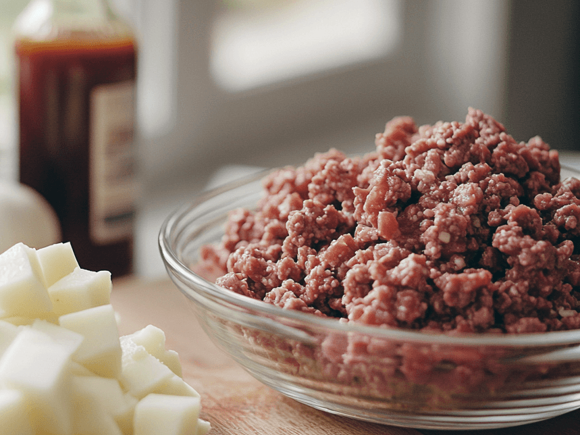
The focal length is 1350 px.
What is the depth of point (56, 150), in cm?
65.4
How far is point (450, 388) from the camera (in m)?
0.464
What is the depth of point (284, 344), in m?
0.476
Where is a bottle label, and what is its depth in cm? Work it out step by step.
Position in the image: (113, 161)
Endpoints: (109, 242), (115, 83)
Apparent size = √((115 - 109)² + (242 - 83)²) = 159 px
Actual size ≈ 7.8 cm
Distance from the camera = focal length × actual size / apparent size = 1350 × 7.8 / 159 = 66.2 cm
